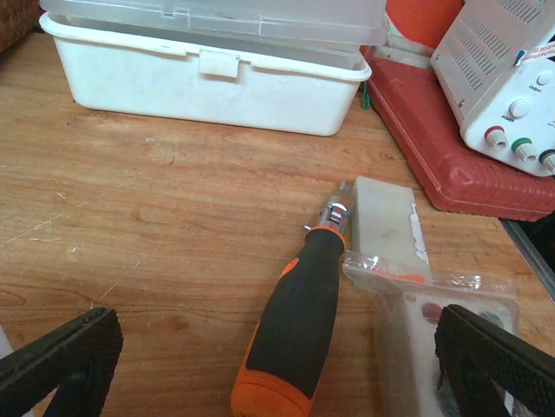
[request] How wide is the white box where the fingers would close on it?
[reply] approx. 2.9 inches
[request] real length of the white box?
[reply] approx. 9.6 inches
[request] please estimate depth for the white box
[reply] approx. 10.9 inches
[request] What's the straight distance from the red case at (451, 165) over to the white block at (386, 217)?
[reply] approx. 3.1 inches
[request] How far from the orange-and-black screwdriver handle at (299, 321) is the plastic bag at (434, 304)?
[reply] approx. 3.0 inches
